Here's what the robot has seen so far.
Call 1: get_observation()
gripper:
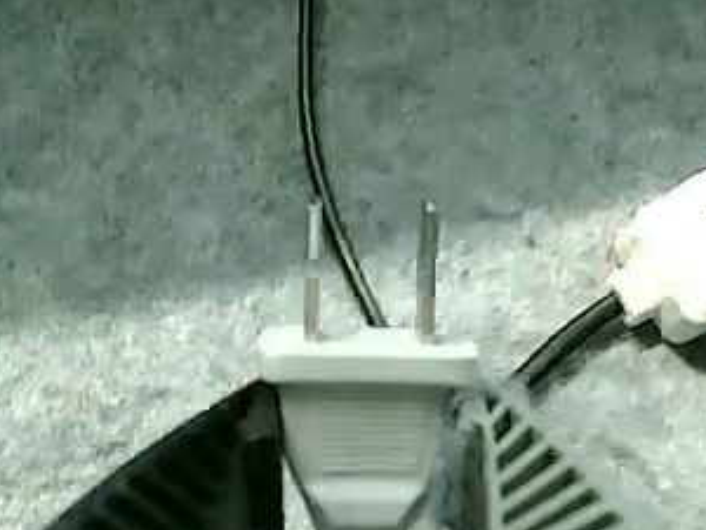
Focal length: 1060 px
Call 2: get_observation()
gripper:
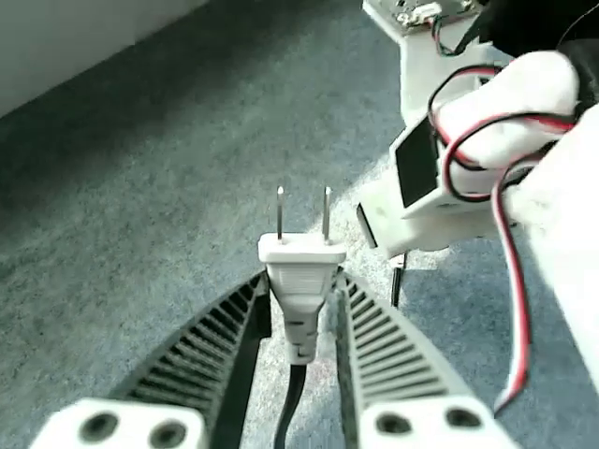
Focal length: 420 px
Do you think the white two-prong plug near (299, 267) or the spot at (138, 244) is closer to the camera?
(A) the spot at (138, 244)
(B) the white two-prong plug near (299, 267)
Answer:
B
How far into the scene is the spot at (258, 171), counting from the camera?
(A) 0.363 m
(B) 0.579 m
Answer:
A
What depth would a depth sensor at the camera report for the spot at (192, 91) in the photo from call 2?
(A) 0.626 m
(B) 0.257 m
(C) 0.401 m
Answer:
C
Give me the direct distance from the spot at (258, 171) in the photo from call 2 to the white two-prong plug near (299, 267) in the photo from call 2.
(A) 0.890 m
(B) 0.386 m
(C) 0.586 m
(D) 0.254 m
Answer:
D
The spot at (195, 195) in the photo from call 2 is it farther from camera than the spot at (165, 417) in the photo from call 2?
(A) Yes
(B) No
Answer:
A
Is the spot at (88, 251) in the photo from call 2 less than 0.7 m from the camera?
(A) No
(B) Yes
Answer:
B
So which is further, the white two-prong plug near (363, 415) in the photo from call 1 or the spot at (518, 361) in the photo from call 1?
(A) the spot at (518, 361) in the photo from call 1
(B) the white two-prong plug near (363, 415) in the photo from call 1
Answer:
A
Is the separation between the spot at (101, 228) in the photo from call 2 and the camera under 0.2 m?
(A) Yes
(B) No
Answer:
B
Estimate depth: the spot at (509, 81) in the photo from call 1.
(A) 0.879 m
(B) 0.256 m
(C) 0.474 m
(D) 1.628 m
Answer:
B
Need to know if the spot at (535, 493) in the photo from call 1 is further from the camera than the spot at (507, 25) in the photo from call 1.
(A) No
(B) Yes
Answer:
A
